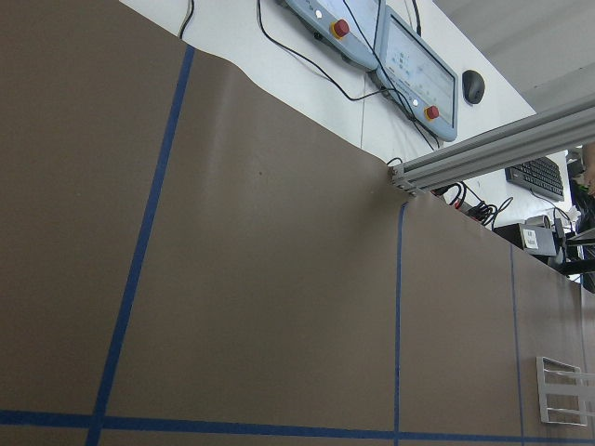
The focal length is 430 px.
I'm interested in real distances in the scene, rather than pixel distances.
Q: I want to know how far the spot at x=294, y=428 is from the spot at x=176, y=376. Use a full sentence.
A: distance from the spot at x=294, y=428 to the spot at x=176, y=376 is roughly 15.8 cm
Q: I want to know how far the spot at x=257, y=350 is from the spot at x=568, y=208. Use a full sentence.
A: distance from the spot at x=257, y=350 to the spot at x=568, y=208 is roughly 156.0 cm
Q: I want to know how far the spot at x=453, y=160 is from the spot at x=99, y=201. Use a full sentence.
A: distance from the spot at x=453, y=160 to the spot at x=99, y=201 is roughly 47.6 cm
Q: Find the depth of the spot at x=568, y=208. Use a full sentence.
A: From where the picture was taken, the spot at x=568, y=208 is about 160.6 cm away.
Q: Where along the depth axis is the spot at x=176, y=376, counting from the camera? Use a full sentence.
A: In camera coordinates, the spot at x=176, y=376 has a depth of 40.7 cm.
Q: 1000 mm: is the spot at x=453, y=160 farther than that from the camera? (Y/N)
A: N.
